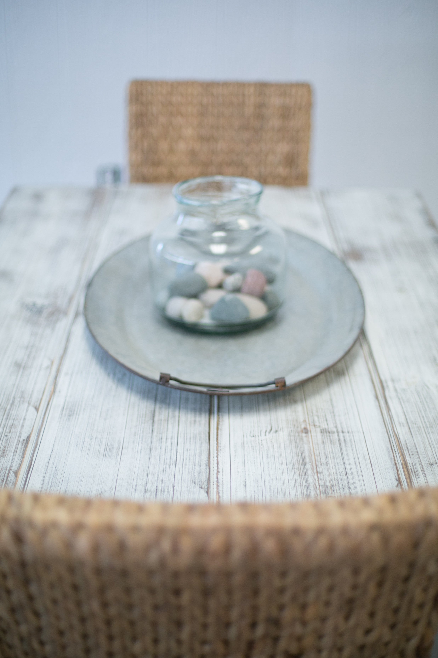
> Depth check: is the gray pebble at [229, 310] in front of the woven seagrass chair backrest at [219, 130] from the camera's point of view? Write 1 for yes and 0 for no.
1
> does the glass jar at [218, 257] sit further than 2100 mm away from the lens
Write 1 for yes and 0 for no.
0
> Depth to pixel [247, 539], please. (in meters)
0.713 m.
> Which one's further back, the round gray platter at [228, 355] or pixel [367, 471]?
The round gray platter at [228, 355] is farther.
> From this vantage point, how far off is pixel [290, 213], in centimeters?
Roughly 161.7 cm.
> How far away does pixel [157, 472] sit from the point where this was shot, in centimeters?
100.5 cm, roughly.
